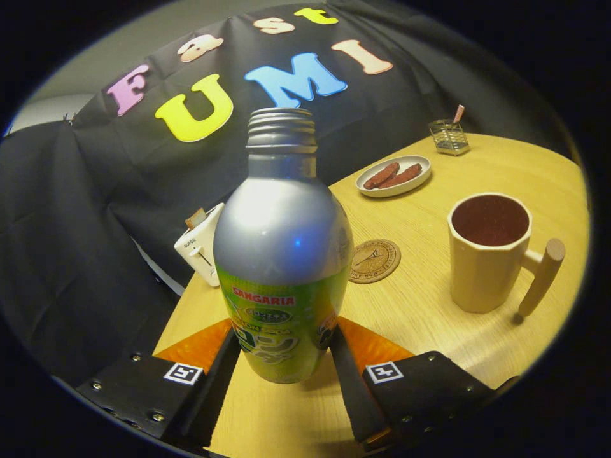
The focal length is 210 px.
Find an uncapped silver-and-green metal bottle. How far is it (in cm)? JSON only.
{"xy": [282, 254], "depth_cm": 7.3}
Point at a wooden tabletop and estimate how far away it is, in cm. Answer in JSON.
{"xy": [433, 299], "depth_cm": 18.5}
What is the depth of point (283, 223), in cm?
7.3
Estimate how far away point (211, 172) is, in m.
0.684
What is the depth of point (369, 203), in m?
0.436
